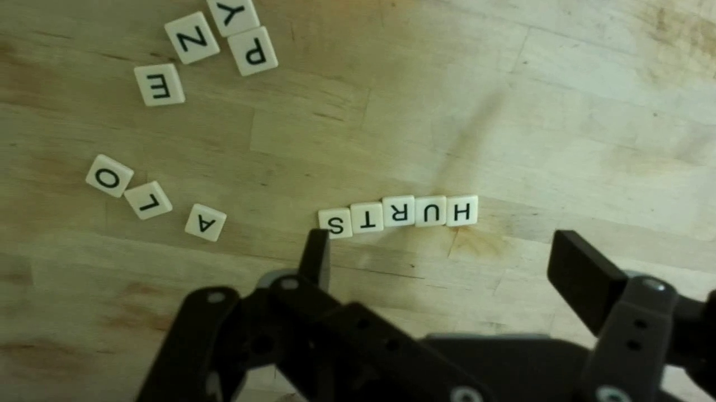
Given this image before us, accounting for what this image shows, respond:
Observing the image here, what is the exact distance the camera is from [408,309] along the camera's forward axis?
278mm

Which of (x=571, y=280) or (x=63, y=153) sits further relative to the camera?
(x=63, y=153)

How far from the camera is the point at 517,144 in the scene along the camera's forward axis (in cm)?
22.9

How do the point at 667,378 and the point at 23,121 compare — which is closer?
the point at 23,121

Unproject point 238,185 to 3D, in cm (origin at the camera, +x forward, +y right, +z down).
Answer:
(22.8, -6.8, -0.9)

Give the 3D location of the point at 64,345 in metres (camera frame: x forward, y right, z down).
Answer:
(0.271, -0.196, 0.095)

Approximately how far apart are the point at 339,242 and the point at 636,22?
0.635 ft

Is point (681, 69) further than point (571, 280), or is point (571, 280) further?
point (681, 69)

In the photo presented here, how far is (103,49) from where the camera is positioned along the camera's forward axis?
0.192m

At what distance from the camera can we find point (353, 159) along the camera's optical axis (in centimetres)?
22.6

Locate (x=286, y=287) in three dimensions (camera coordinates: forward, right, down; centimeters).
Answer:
(11.3, -2.0, 2.3)

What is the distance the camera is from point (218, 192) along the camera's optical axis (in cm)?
22.9

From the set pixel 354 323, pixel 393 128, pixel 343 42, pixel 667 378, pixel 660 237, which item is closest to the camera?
pixel 354 323

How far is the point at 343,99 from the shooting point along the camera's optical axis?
0.210m

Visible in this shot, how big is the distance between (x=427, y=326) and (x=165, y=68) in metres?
0.225

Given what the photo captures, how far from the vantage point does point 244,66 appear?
7.69 inches

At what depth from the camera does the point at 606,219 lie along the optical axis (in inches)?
10.09

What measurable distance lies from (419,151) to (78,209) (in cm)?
19.1

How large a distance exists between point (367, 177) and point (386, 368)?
161 millimetres

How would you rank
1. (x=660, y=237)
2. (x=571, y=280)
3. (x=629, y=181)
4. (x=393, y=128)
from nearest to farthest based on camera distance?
(x=571, y=280), (x=393, y=128), (x=629, y=181), (x=660, y=237)

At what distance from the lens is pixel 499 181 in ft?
0.783

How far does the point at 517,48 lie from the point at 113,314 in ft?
0.932

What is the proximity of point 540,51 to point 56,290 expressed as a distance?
30.8cm
